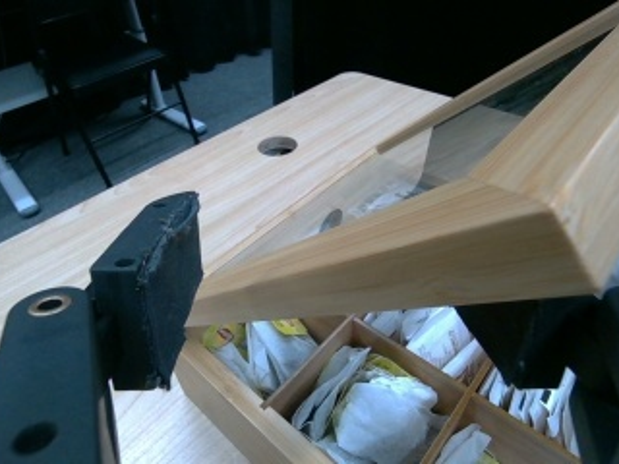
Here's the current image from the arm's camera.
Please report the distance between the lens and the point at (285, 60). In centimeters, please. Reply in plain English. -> Looking through the camera, the point at (285, 60) is about 147.8 cm away.
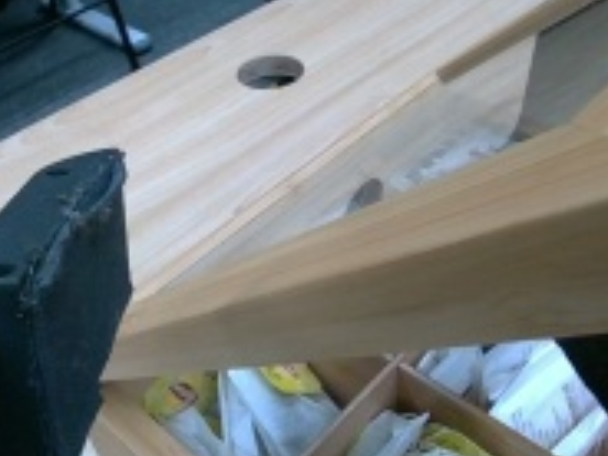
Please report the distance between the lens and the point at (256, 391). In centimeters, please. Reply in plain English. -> Looking through the camera, the point at (256, 391) is about 24.8 cm away.
